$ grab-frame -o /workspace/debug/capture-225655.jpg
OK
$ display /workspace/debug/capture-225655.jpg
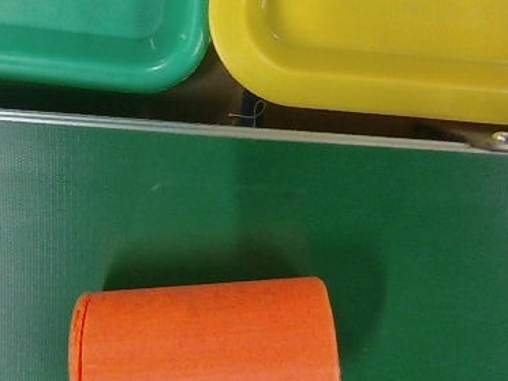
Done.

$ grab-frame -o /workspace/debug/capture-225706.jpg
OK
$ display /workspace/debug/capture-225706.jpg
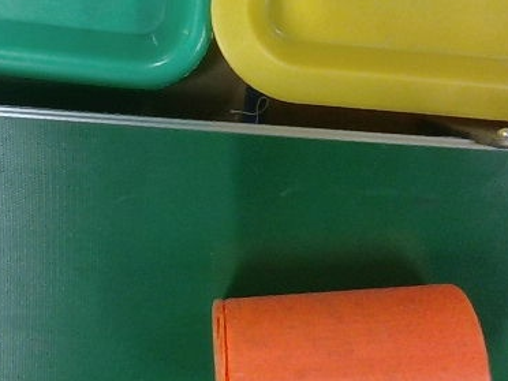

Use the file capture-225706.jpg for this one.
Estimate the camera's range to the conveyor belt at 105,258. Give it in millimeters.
216 mm from the camera.
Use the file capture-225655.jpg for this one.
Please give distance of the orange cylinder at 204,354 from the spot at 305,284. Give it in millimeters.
40 mm
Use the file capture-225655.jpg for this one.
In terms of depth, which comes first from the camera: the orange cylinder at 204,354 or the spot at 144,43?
The orange cylinder at 204,354 is nearer the lens.
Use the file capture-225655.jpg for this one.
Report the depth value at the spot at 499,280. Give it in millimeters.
About 229 mm from the camera.
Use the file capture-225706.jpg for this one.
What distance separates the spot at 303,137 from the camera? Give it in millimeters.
210 mm.
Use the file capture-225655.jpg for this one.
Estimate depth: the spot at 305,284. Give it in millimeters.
It's 207 mm away.
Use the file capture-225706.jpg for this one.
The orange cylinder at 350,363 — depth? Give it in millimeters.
I'd estimate 193 mm.
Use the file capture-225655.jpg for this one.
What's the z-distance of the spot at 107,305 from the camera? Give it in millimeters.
Somewhere near 199 mm.
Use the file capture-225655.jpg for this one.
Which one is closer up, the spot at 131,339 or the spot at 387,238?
Pretty sure it's the spot at 131,339.
